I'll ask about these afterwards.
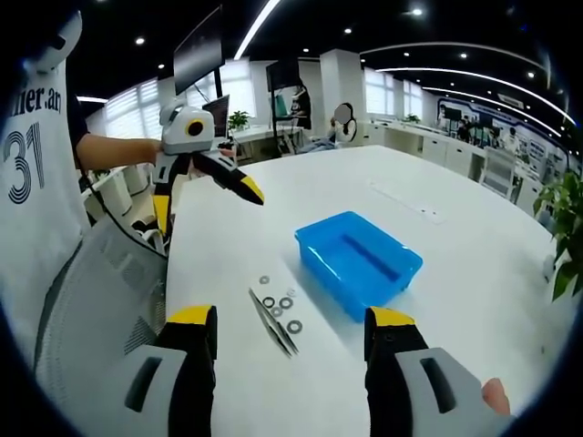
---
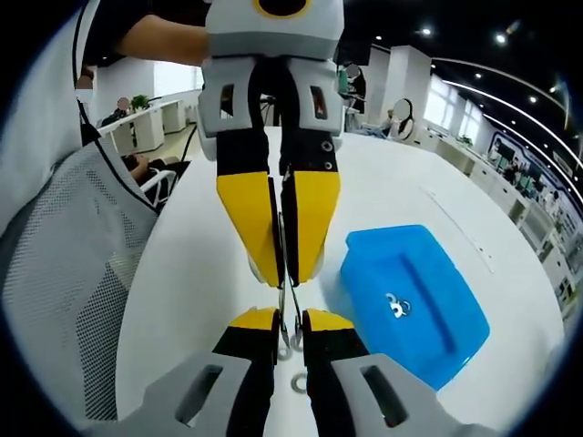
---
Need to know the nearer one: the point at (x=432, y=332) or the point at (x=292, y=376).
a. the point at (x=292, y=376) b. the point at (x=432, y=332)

a

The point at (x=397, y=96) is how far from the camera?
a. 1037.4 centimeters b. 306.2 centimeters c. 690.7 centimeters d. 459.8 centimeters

b

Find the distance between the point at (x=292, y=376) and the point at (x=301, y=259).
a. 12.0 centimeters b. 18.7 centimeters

a

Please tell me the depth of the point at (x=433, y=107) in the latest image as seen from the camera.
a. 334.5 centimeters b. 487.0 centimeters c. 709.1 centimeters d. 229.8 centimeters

a

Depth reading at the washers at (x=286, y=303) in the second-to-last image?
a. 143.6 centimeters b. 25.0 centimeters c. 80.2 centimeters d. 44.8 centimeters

b

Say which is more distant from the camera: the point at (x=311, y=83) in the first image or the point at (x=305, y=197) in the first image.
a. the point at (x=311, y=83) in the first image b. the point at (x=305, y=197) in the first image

a

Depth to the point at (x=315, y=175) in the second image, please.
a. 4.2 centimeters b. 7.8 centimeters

b

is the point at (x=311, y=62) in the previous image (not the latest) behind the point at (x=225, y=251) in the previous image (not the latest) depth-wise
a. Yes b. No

a

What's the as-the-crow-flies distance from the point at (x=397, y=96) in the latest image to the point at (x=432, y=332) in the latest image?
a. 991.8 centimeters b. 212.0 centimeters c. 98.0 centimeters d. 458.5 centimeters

d

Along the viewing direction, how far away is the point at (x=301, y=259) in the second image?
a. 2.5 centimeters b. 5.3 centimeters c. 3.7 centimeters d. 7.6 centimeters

d

